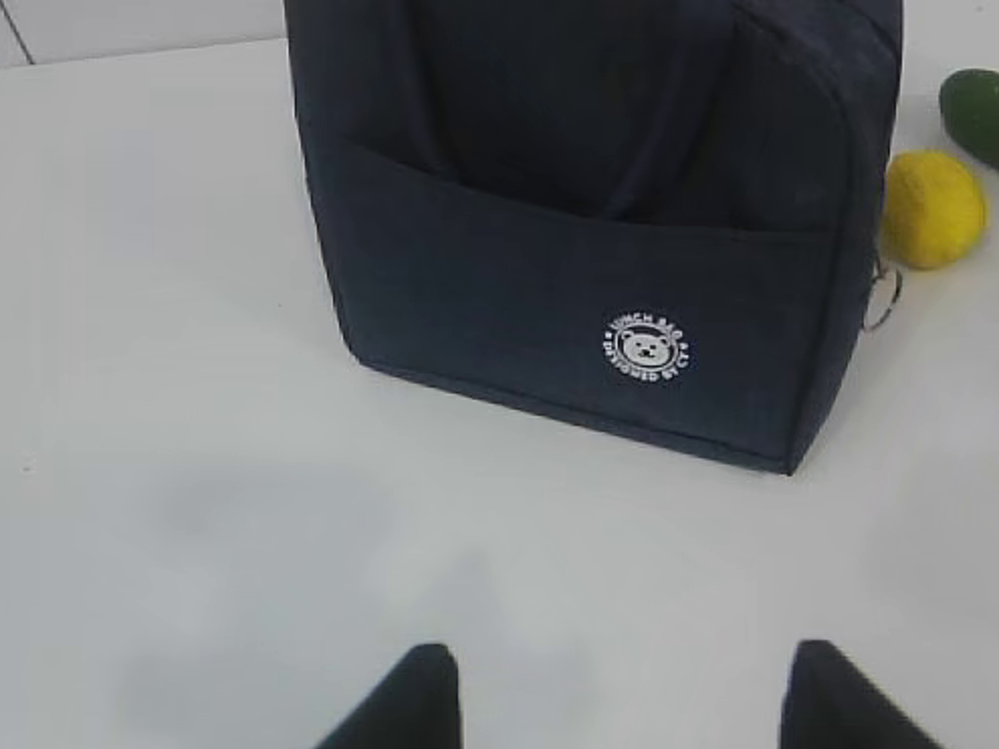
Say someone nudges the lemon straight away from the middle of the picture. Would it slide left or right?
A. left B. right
B. right
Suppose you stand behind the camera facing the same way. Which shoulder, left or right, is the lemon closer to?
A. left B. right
B. right
